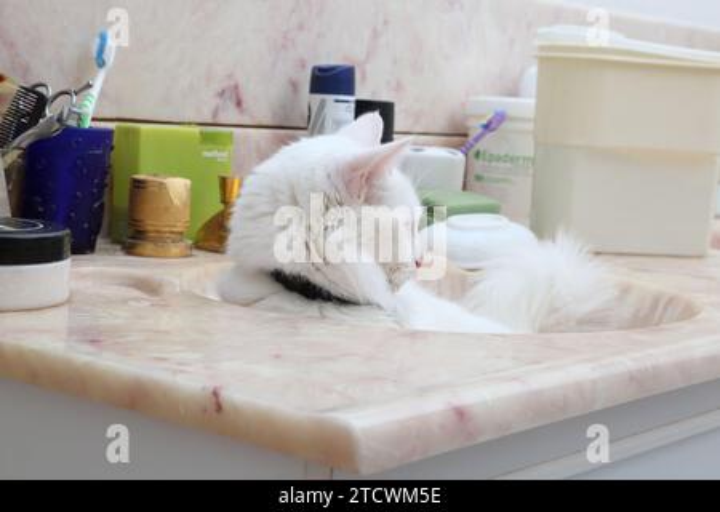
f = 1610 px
Using depth, how far is the toiletry bottle at [221, 218] from the white storage container at [503, 154] in m? Roughly is fine. Just the number. 0.4
Which is farther from the spot the photo was taken from, the green cardboard box at [170, 162] or the white storage container at [503, 154]? white storage container
From where this photo was taken, how far away is the cosmetic bottle at [332, 98] in m? Roughly is fine. Just the number. 1.5
